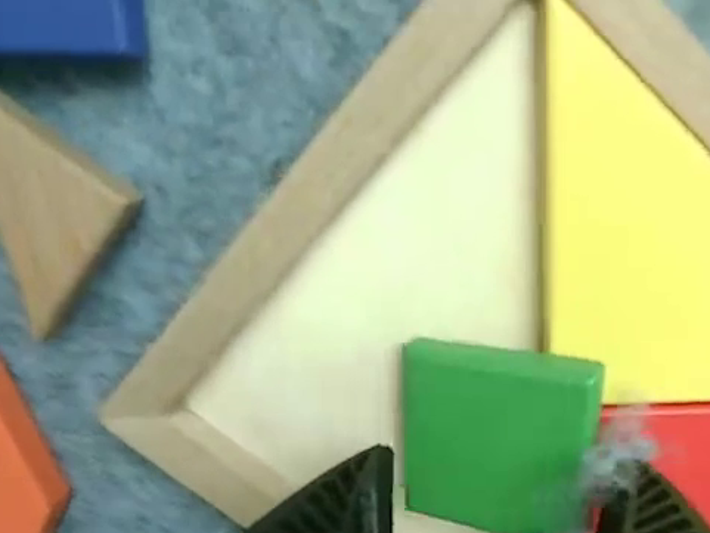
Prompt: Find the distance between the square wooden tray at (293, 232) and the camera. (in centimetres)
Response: Approx. 11.4 centimetres

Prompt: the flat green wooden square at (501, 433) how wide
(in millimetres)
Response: Approx. 36 millimetres

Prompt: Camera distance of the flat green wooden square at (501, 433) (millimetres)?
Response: Approx. 119 millimetres

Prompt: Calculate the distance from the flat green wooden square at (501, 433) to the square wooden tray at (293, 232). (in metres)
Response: Approx. 0.051 metres

